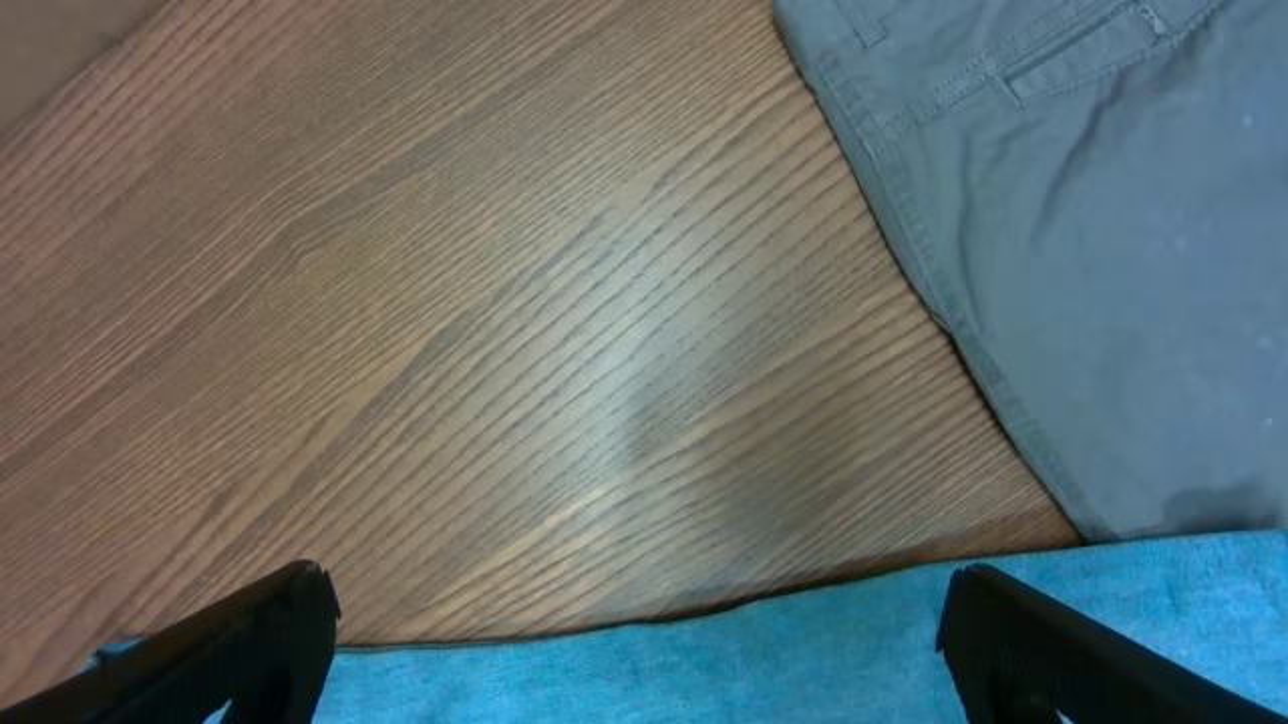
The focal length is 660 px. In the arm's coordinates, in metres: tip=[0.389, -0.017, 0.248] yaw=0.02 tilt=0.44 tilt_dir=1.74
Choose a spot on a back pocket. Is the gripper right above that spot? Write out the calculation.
Back pocket: pixel (1123, 29)
Spot straight below the gripper: (672, 425)
Error right in the image ~ 0.215 m
Error up in the image ~ 0.196 m
Image right, in the arm's axes = (cos(yaw), sin(yaw)) = (cos(0.02), sin(0.02)) = (1.000, 0.020)
Image up, in the arm's axes = (-sin(yaw), cos(yaw)) = (-0.020, 1.000)
Move = error right * image right + error up * image up = 0.215 * (1.000, 0.020) + 0.196 * (-0.020, 1.000) = (0.211, 0.200) m
Goal = tip + move = (0.389, -0.017) + (0.211, 0.200) = (0.600, 0.183) m
Distance to move = sqrt(0.211**2 + 0.200**2) = 0.291 m
Lined up (within 0.02 m)? 0.291 >= 0.02, so no
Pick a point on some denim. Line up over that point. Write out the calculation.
Denim: pixel (1061, 127)
Spot straight below the gripper: (672, 425)
Error right in the image ~ 0.188 m
Error up in the image ~ 0.150 m
Image right, in the arm's axes = (cos(yaw), sin(yaw)) = (cos(0.02), sin(0.02)) = (1.000, 0.020)
Image up, in the arm's axes = (-sin(yaw), cos(yaw)) = (-0.020, 1.000)
Move = error right * image right + error up * image up = 0.188 * (1.000, 0.020) + 0.150 * (-0.020, 1.000) = (0.185, 0.154) m
Goal = tip + move = (0.389, -0.017) + (0.185, 0.154) = (0.574, 0.137) m
Distance to move = sqrt(0.185**2 + 0.154**2) = 0.241 m
Already lined up (within 0.02 m)? 0.241 >= 0.02, so no
